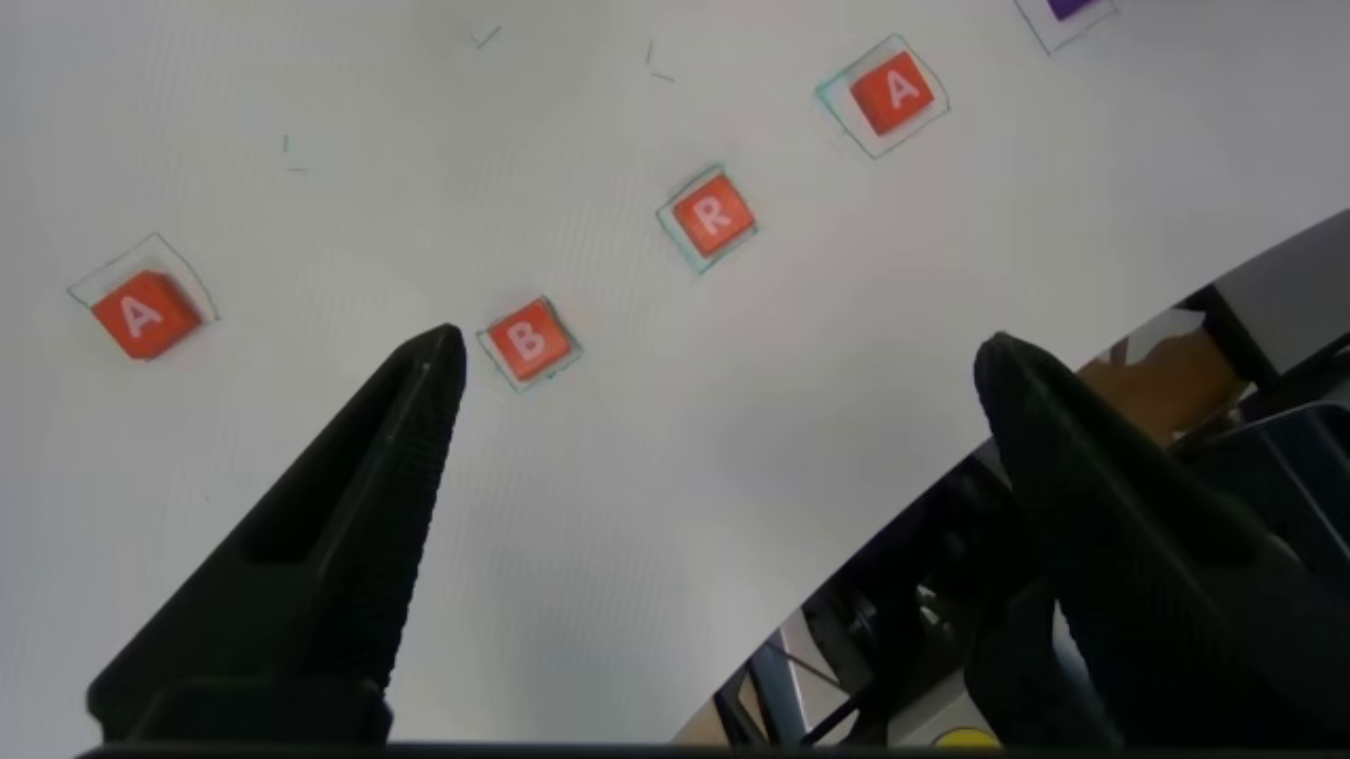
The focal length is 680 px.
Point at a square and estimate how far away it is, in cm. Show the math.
Location: (889, 85)
Opposite edges: (858, 60), (912, 136)
Apparent size = √((912 - 858)² + (136 - 60)²) = 93 px
True size ≈ 4.9 cm
Distance = focal length · true size / apparent size = 680 · 4.9 / 93 = 35.8 cm
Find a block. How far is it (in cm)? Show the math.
Location: (148, 315)
Opposite edges: (123, 283), (170, 345)
Apparent size = √((170 - 123)² + (345 - 283)²) = 78 px
True size ≈ 3.4 cm
Distance = focal length · true size / apparent size = 680 · 3.4 / 78 = 29.6 cm
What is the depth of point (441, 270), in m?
0.336
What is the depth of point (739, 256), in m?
0.352
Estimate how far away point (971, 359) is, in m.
0.367
